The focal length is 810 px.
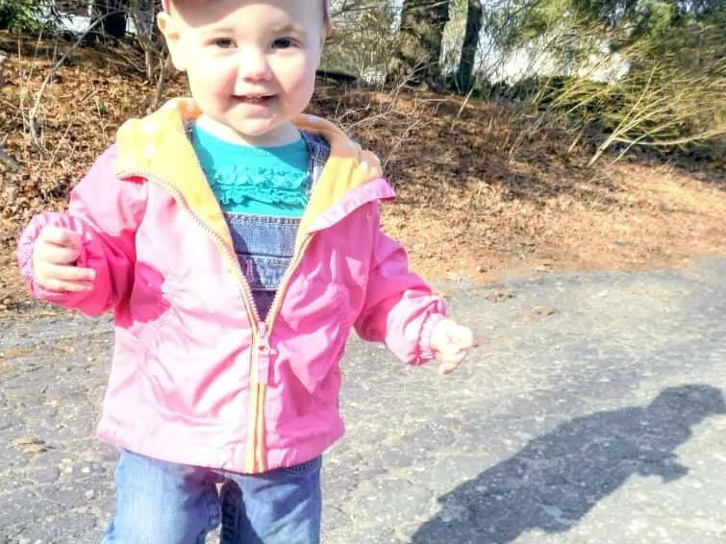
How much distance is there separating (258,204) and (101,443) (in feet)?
5.56

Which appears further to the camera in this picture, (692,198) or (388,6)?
(692,198)

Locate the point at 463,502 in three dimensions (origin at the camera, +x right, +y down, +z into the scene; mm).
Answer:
(349, 804, 2801)

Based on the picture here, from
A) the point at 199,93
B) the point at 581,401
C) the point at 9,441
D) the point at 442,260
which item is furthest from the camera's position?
the point at 442,260

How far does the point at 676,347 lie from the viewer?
4806 mm

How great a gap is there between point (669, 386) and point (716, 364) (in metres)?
0.60

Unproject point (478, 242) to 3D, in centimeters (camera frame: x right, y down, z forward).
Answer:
(101, -26, 715)

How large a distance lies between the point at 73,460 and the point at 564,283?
14.0 feet

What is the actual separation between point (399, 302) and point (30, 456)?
1722mm

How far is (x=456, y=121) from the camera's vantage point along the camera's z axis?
1038 cm

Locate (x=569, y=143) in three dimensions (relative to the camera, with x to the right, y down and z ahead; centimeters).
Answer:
(281, -174, 1110)

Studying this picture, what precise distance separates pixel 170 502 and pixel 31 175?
532 cm

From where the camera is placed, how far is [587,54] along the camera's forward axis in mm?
10597

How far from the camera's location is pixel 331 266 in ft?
5.64

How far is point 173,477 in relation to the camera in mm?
1623

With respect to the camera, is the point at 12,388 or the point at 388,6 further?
the point at 388,6

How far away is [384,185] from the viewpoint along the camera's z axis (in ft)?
5.90

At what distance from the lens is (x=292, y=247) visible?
168cm

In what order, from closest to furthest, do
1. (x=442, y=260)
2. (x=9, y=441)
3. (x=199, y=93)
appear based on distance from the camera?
1. (x=199, y=93)
2. (x=9, y=441)
3. (x=442, y=260)

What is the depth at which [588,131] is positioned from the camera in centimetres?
1136

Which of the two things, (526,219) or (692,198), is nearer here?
(526,219)

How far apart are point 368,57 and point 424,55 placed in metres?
0.93

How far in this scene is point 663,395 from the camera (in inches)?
156
